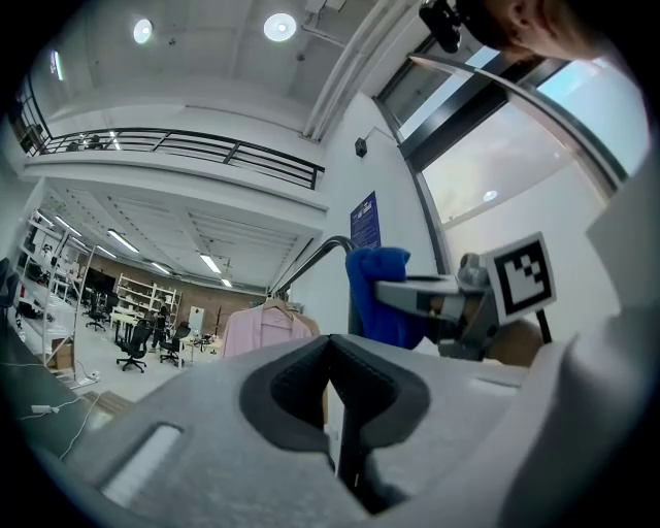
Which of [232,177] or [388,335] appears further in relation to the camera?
[232,177]

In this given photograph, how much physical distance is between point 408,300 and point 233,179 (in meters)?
1.929

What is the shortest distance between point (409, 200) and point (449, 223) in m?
0.291

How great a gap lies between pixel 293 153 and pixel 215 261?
2.533m

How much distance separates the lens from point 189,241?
8.181 ft

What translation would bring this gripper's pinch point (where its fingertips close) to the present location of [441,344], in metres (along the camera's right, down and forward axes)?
(0.117, 0.041, 0.030)

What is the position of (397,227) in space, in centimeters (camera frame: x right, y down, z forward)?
(33.0, -16.8, 72.3)

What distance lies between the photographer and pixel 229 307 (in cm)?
483.6

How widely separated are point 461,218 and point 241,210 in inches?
74.42

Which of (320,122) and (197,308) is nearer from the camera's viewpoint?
(320,122)

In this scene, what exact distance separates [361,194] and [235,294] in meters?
5.704

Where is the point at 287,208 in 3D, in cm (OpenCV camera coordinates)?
(-49.4, -60.2, 169.0)

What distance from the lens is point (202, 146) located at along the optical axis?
62.34 inches

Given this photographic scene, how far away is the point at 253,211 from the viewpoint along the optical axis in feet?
4.967

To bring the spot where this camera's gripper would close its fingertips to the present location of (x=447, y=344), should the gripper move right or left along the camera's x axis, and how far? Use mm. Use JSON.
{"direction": "right", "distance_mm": 119}

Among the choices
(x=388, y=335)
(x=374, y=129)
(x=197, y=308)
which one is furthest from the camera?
(x=197, y=308)

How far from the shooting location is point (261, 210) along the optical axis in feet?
5.078

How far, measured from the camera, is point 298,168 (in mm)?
2216

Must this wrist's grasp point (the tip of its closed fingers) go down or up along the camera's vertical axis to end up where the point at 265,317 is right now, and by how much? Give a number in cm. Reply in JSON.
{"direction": "down", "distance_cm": 24.4}

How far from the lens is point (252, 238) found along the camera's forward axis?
2.564 meters

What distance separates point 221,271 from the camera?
325.8 centimetres

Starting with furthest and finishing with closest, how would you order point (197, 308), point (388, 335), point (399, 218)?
1. point (197, 308)
2. point (399, 218)
3. point (388, 335)

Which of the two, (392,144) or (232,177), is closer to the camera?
(392,144)

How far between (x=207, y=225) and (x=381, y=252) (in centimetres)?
286.4

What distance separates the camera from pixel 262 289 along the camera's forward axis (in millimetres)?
5655

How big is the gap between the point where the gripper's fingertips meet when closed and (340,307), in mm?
1001

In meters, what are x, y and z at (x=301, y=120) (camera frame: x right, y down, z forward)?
(-0.579, -2.836, 2.454)
